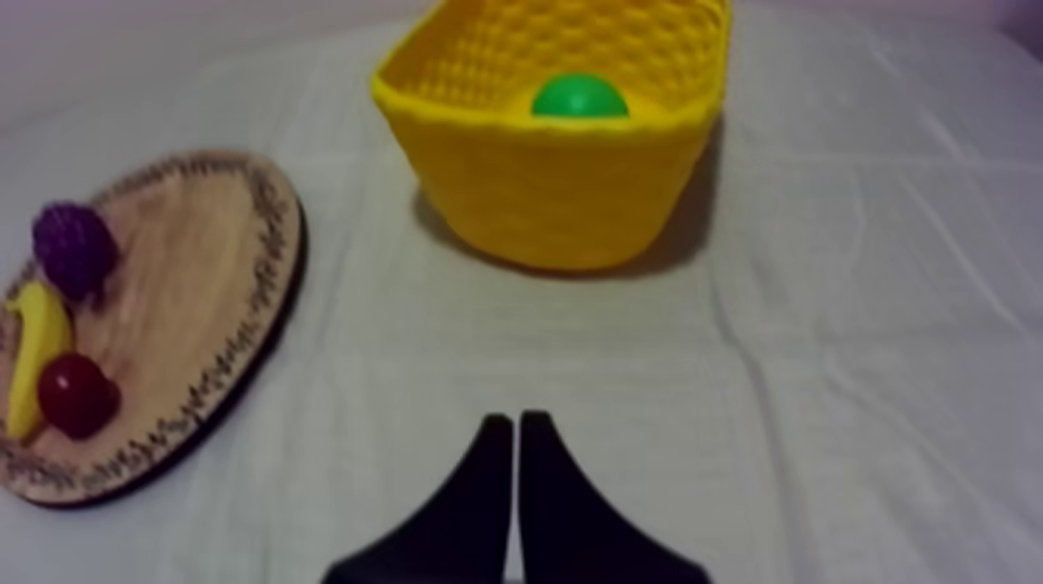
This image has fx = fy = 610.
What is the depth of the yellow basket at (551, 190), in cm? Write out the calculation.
Physical size ~ 15.3 cm
Opposite edges: (395, 135), (708, 135)
Size in pixels = 708 - 395 = 313 px
Depth = focal length * physical size / size in pixels = 610 * 15.3 / 313 = 29.8 cm
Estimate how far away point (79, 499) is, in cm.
24.3
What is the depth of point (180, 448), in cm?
27.6
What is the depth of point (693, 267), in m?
0.336
